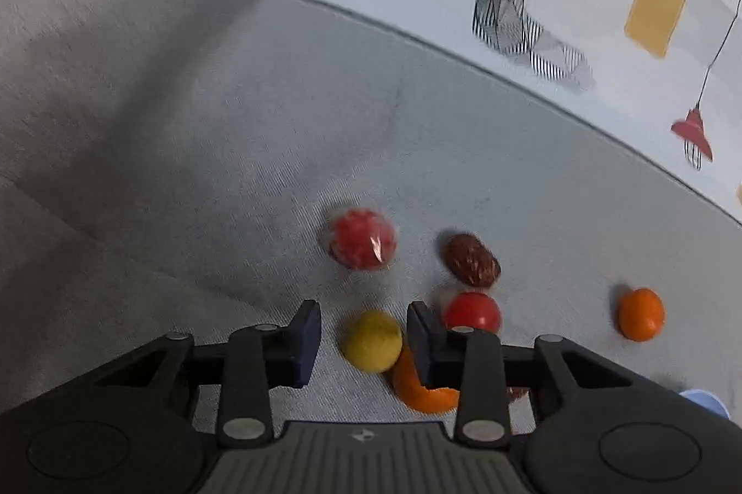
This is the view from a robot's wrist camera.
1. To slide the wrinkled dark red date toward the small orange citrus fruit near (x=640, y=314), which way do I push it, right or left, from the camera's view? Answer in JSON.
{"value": "right"}
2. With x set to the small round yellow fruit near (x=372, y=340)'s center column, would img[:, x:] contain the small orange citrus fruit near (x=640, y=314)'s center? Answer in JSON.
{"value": "yes"}
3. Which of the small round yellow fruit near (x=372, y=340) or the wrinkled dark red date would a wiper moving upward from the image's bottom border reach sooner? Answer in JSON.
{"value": "the small round yellow fruit"}
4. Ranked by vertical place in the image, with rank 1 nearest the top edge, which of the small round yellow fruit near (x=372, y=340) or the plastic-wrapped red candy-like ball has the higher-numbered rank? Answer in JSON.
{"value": "the small round yellow fruit"}
